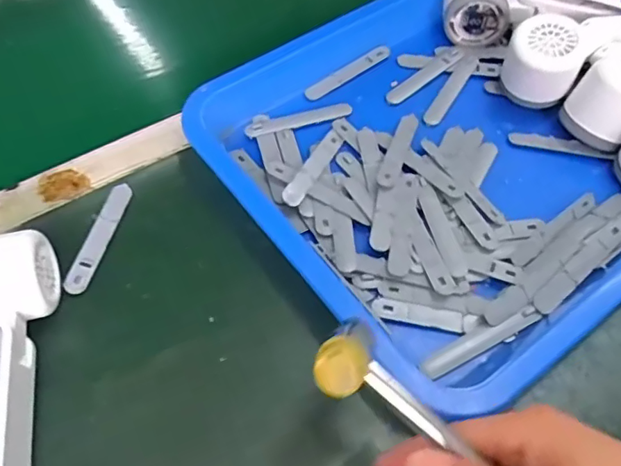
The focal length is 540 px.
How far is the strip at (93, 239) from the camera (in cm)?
40.3
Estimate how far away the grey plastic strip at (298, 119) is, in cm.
46.0
